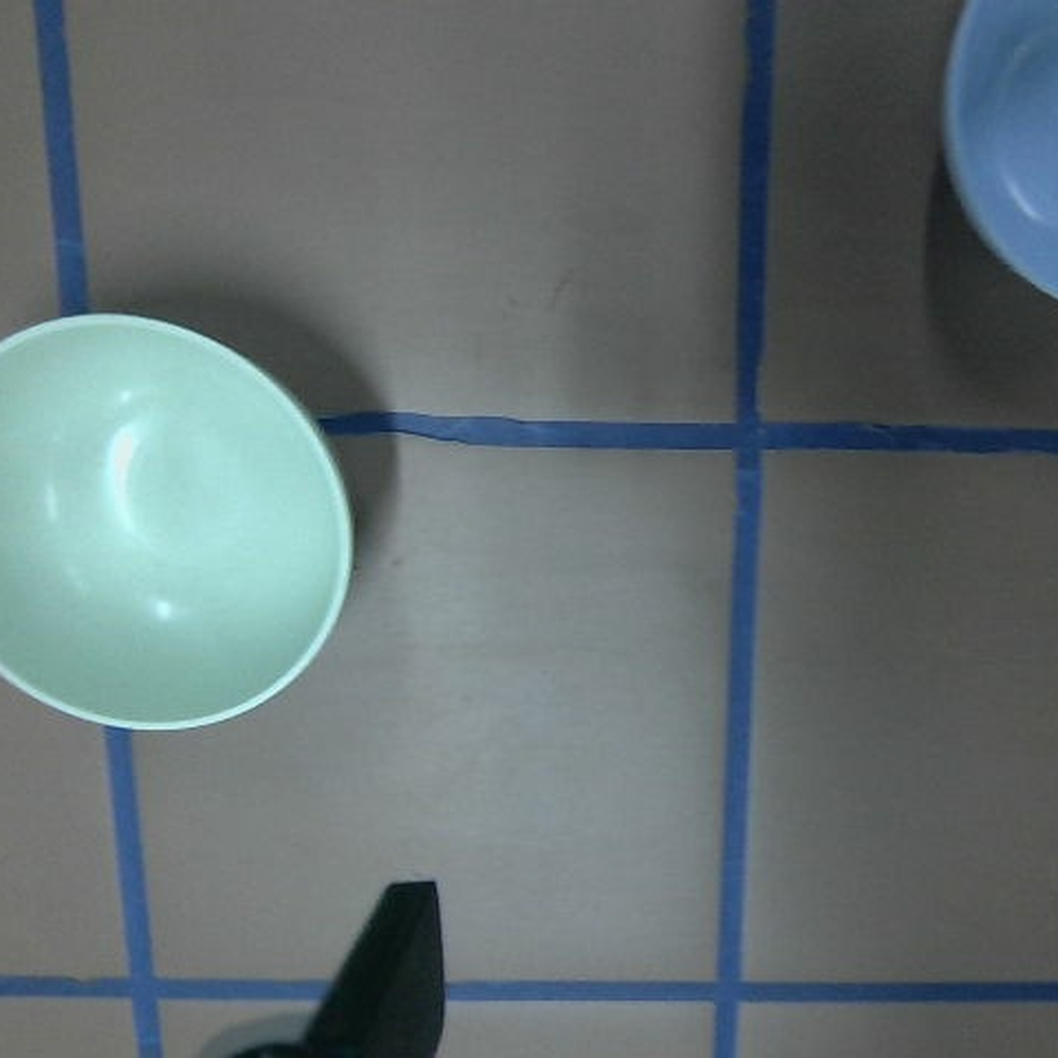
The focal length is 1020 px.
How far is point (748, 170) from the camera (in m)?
0.364
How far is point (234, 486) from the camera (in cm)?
37.0
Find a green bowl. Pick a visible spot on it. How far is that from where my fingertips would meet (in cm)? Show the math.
Where the fingertips would meet: pixel (746, 899), depth ~ 16.0 cm
Green bowl: pixel (155, 523), depth ~ 37.1 cm
Ahead = object depth - fingertip depth = 37.1 - 16.0 = 21.1 cm
Right of the fingertips ~ -19.8 cm
Down from the fingertips ~ -6.1 cm
Straight-line distance = sqrt(ahead**2 + right**2 + down**2) = sqrt(21.1**2 + (-19.8)**2 + (-6.1)**2) = 29.6 cm
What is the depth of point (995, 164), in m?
0.355
